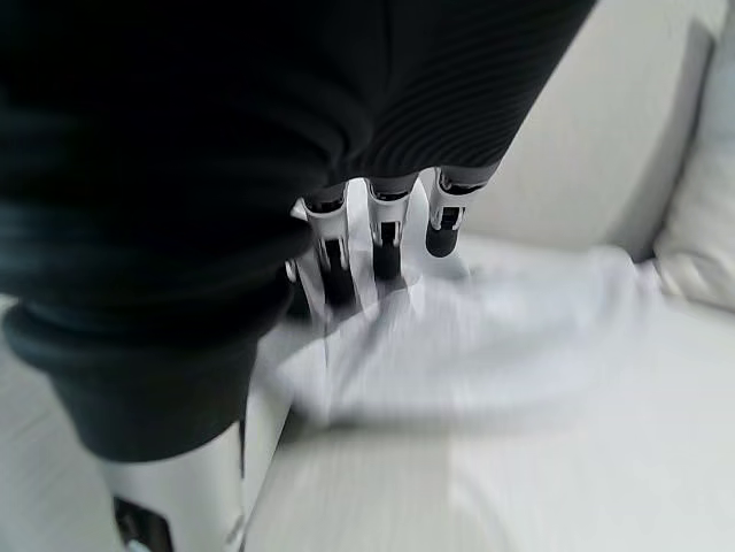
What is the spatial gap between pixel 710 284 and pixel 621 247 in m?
0.115

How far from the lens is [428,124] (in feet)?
0.251

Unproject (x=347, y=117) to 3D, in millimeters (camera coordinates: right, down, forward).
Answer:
(-1, -29, 61)

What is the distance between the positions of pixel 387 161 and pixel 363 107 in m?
0.025

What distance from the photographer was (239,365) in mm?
66

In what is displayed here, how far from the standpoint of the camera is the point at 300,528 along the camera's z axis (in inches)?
7.40

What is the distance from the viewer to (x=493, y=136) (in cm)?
8.9

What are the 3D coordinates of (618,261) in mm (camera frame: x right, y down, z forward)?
(347, -41, 471)

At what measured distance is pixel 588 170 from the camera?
1.636ft

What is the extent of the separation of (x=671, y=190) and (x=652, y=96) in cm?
12.4

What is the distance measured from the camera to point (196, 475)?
2.75 inches

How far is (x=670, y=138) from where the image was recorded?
1.581 feet

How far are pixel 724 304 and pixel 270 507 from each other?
0.533m

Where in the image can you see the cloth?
(494, 345)

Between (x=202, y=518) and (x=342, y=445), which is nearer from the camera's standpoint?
(x=202, y=518)

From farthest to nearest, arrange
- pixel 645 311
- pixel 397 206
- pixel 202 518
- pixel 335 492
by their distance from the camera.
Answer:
1. pixel 645 311
2. pixel 335 492
3. pixel 397 206
4. pixel 202 518

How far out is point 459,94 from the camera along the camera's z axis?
0.230ft

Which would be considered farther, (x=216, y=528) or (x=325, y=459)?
(x=325, y=459)
